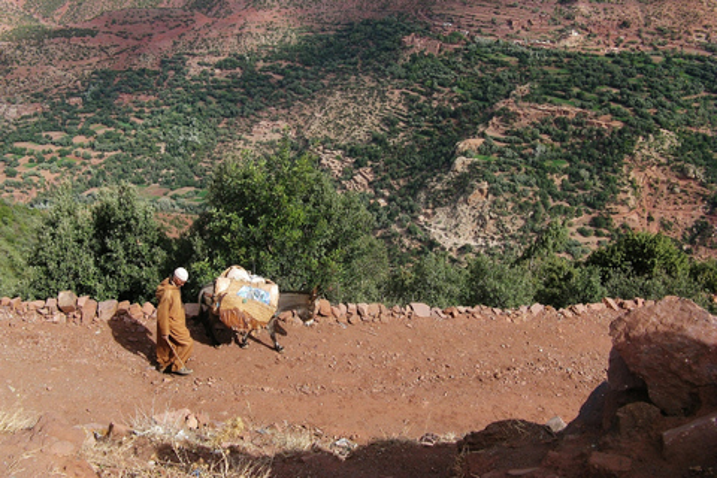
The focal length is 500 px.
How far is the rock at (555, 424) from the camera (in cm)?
632.8
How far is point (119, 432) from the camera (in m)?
5.535
